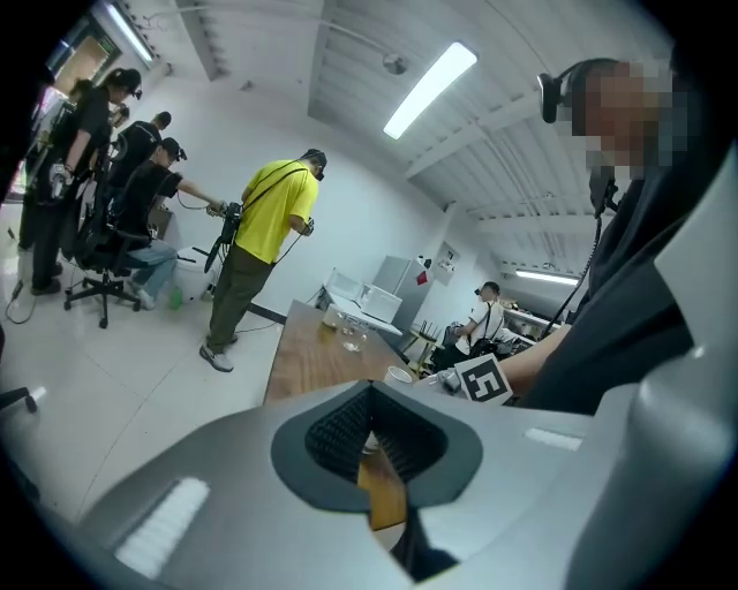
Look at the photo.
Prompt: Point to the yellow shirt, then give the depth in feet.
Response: column 273, row 219, 2.9 feet

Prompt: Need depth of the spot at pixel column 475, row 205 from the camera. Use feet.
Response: 7.7 feet

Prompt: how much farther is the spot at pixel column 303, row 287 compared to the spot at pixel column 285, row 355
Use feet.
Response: 5.6 feet

